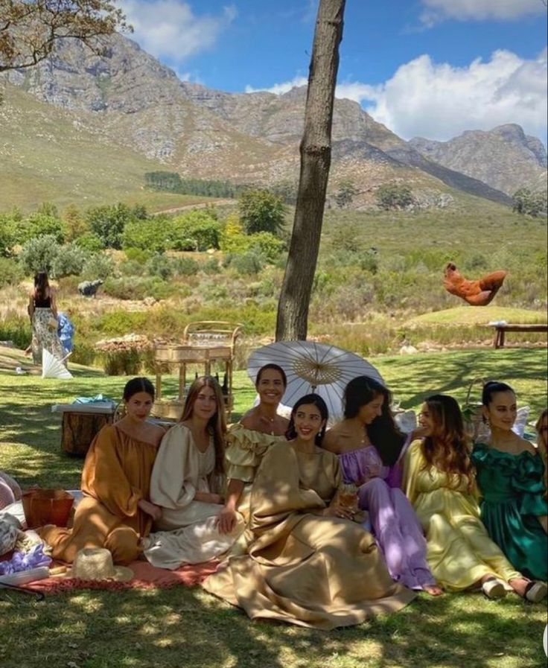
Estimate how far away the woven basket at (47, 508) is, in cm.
441.0
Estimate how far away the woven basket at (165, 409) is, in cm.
708.2
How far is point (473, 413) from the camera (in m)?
4.945
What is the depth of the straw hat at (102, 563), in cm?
375.6
